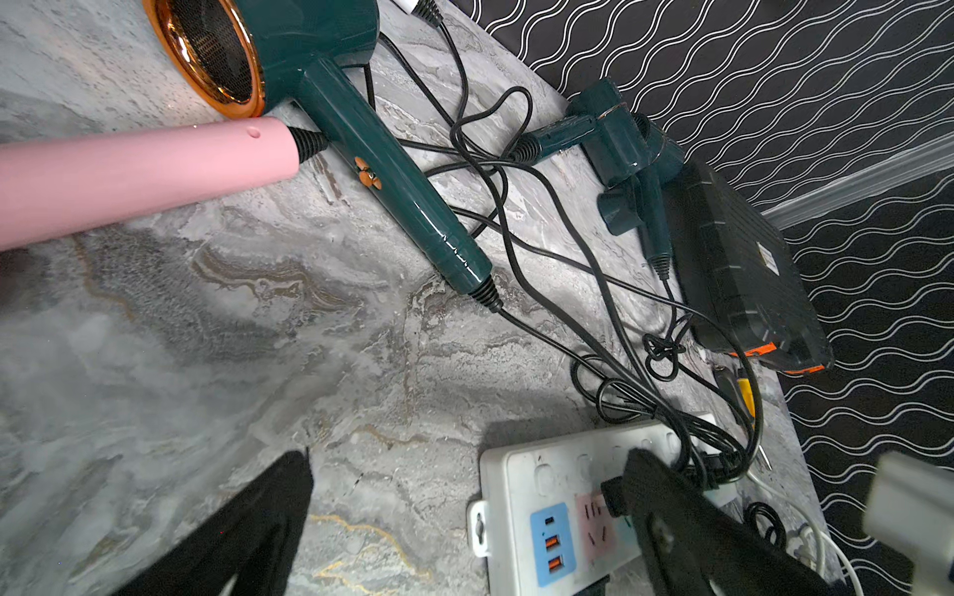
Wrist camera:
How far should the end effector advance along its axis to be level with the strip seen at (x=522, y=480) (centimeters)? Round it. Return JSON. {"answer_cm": 7}
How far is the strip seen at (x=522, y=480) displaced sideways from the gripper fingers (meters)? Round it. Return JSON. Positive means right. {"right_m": 0.03}
